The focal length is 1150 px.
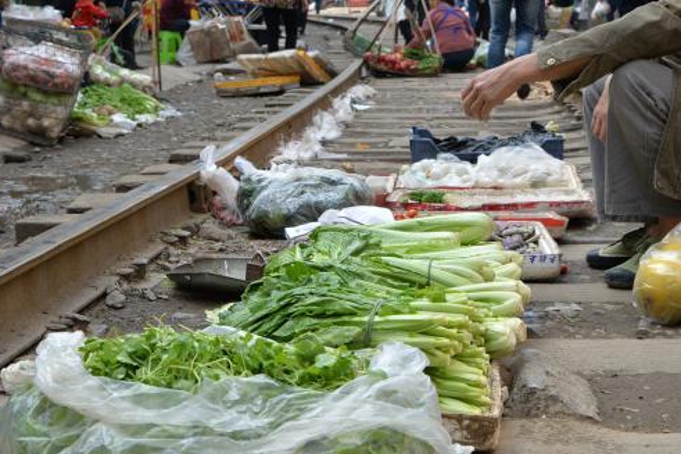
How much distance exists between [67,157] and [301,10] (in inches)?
333

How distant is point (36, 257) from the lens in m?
3.69

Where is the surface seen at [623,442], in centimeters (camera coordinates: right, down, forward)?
(67, 51, 273)

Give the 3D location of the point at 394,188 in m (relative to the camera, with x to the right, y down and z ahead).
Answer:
(0.25, -0.18, 5.38)

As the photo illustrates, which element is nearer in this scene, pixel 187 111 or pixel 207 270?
pixel 207 270

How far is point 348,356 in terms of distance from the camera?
2.37m

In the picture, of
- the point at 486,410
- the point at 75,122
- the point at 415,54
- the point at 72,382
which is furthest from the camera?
the point at 415,54

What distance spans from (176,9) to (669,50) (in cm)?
1591

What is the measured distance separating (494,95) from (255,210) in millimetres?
1617

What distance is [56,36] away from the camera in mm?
9425

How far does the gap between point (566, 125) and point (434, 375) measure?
670 centimetres

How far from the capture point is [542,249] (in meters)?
4.41

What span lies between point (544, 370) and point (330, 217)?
146cm

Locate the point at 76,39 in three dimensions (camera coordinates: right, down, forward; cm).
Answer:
(-218, -155, 949)

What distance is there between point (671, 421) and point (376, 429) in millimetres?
1110

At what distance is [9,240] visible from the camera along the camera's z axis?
18.7ft

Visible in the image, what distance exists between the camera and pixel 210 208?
5.67 metres

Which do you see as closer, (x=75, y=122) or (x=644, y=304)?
(x=644, y=304)

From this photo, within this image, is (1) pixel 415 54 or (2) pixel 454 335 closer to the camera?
(2) pixel 454 335

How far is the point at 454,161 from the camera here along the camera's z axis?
584cm

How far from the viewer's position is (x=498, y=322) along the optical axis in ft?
10.0

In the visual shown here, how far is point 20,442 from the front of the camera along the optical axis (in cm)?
221

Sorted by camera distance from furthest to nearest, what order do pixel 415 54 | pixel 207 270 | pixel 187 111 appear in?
pixel 415 54, pixel 187 111, pixel 207 270
